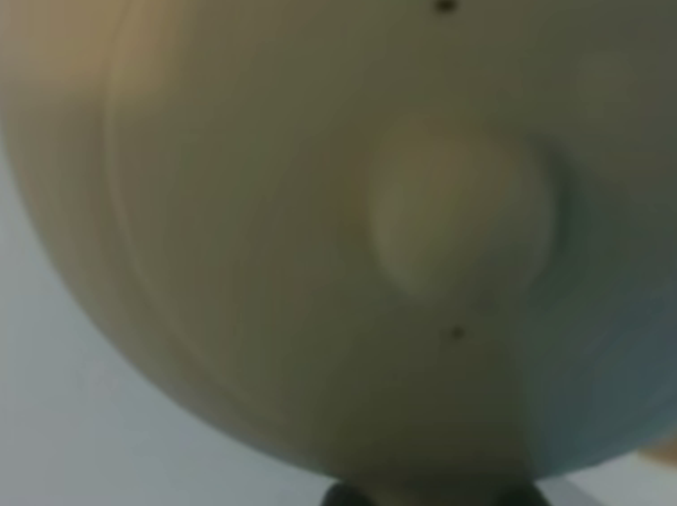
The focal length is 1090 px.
**At what distance from the camera does point 430,108 appear?**
Looking through the camera, point 430,108 is about 8.6 cm away.

**What's the camera depth reading for point 416,72?**
The depth of point 416,72 is 8.5 cm.

**How far from the camera would you say point 79,388 is?**
From the viewpoint of this photo, point 79,388 is 38.7 cm away.

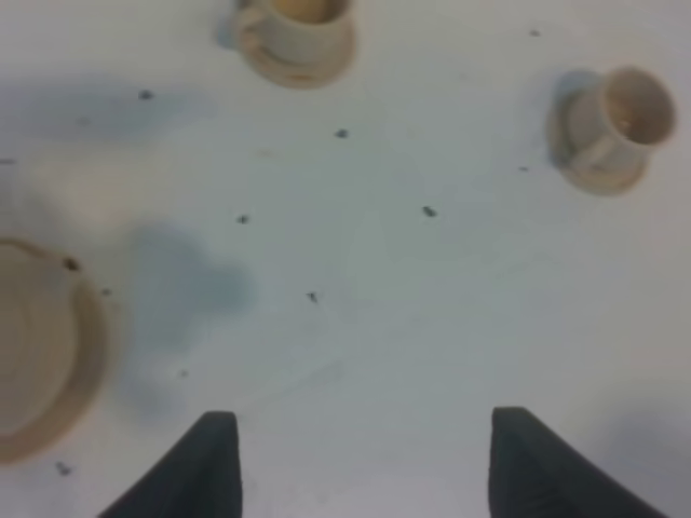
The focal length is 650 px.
**At what distance from the camera does point 662,281 appear?**
Looking through the camera, point 662,281 is about 44.3 cm away.

**What's the camera depth reading for point 425,498?**
The depth of point 425,498 is 36.6 cm.

**How far from the camera would you say point 439,442 is?**
From the viewpoint of this photo, point 439,442 is 37.6 cm away.

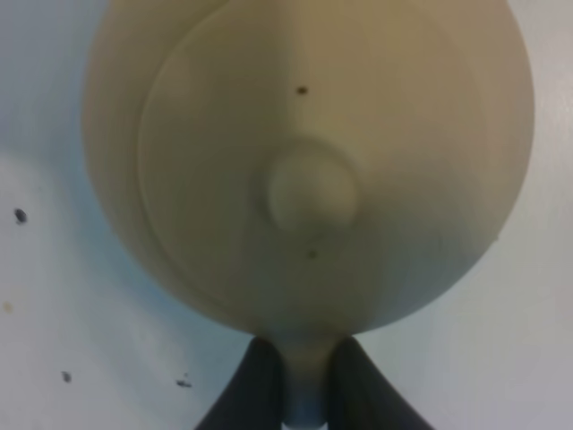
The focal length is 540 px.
**At what distance from the camera does point 560,122 appear?**
Looking through the camera, point 560,122 is about 20.0 cm away.

**What's the camera depth reading for point 34,279?**
The depth of point 34,279 is 26.6 cm.

**How far from the camera would you say point 521,318 is?**
From the viewpoint of this photo, point 521,318 is 23.0 cm away.

